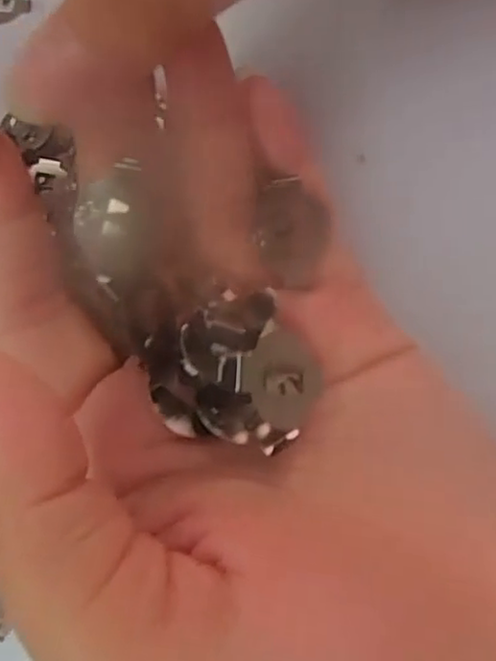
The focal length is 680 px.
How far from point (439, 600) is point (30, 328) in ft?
0.264

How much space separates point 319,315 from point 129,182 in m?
0.045

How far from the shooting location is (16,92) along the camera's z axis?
4.13 inches

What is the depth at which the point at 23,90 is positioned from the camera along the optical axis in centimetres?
10.5

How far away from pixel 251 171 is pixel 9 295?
0.174 feet

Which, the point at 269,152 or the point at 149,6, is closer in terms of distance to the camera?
the point at 149,6

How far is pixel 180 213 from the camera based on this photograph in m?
0.130

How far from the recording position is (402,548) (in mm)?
113

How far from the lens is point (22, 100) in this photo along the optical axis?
0.346 feet

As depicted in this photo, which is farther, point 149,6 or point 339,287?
point 339,287

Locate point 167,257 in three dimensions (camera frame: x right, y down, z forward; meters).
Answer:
(-0.016, -0.014, 0.129)

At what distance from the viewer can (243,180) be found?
0.133 meters

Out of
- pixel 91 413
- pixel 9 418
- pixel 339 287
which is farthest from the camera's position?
pixel 339 287

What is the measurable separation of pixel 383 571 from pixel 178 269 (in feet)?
0.199

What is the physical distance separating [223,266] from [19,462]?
2.23 inches

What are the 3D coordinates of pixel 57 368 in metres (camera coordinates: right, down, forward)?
(-0.036, 0.006, 0.127)

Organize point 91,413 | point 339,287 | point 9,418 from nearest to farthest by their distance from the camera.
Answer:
point 9,418
point 91,413
point 339,287

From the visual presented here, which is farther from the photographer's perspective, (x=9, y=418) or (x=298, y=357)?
(x=298, y=357)

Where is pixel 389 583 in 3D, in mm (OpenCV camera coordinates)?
(20, 35, 106)

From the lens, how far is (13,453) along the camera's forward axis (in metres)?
0.093

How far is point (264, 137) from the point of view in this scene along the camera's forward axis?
133mm

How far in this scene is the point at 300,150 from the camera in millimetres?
137

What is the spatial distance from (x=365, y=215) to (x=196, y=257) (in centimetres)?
10.3
